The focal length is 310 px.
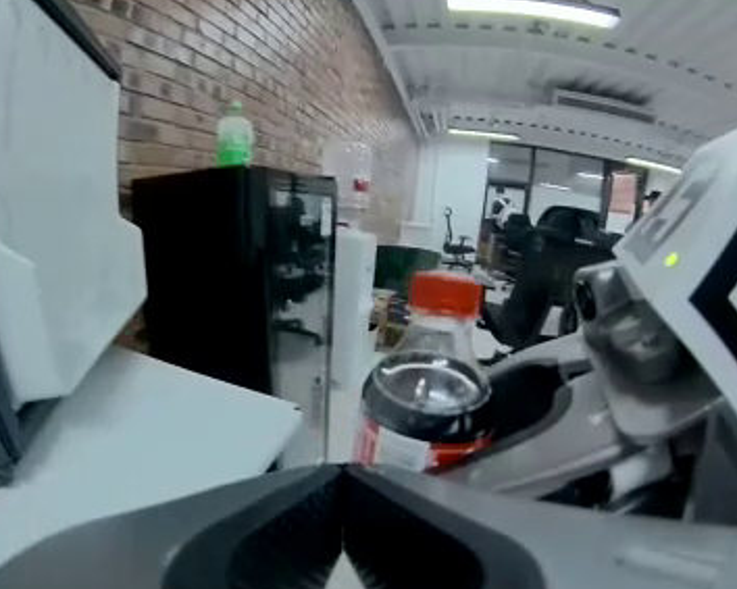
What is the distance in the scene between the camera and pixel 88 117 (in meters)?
0.316

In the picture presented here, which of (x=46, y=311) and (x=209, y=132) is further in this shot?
(x=209, y=132)

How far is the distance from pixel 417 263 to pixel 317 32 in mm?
1967

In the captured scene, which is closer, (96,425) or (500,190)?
(96,425)

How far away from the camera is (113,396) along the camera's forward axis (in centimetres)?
31.3

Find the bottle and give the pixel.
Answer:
[423, 400]

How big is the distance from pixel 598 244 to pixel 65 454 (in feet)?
5.834

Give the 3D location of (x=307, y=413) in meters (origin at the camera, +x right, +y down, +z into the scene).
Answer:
(-0.196, 0.387, 0.967)

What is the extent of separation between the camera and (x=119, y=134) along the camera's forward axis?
58.6 cm

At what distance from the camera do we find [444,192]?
5608 mm

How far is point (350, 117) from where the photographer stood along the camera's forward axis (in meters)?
2.126

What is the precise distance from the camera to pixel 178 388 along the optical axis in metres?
0.359

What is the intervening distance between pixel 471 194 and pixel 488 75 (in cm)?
226.0

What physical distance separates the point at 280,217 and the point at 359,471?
62.6cm

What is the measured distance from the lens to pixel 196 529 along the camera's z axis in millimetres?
57

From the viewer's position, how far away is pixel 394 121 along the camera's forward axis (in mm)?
3501

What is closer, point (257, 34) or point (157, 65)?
point (157, 65)

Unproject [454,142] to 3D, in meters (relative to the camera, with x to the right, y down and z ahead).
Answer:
(1.575, -2.726, 5.373)
